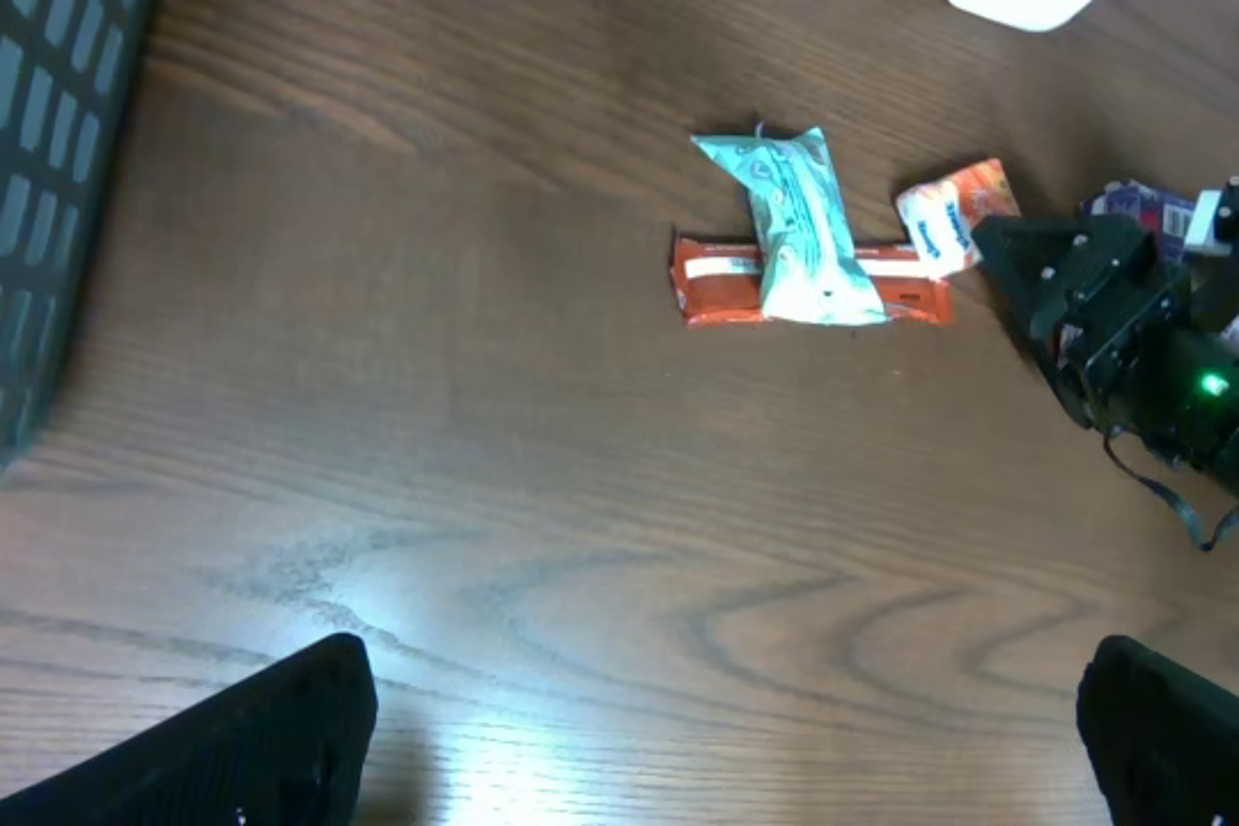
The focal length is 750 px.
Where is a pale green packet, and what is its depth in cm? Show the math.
Location: (820, 290)
Edges: (758, 137), (824, 325)
Size in the image = √((824 - 758)² + (325 - 137)²) = 199 px
Physical size ≈ 10.5 cm
Depth = focal length · physical size / size in the image = 750 · 10.5 / 199 = 39.6 cm
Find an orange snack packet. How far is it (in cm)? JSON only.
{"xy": [712, 267], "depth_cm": 40.3}
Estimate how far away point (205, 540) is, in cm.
34.5
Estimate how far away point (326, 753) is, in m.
0.09
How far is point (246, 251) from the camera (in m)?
0.35
